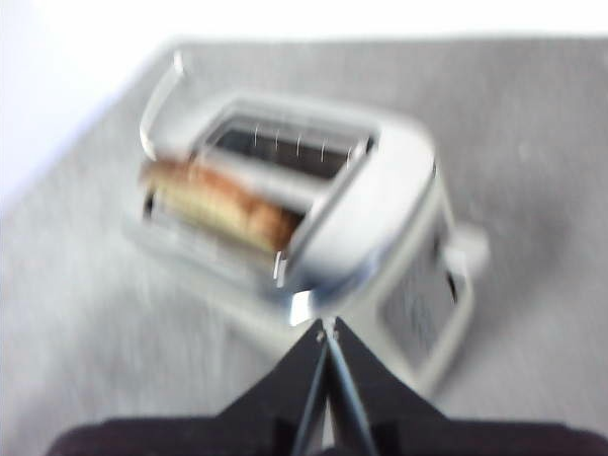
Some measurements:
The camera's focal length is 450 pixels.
The z-distance from the camera to the toaster @ (381, 233) is 10.0 inches.
Centering the tool tip on the toaster @ (381, 233) calls for a sideways translation of 1.1 inches right.
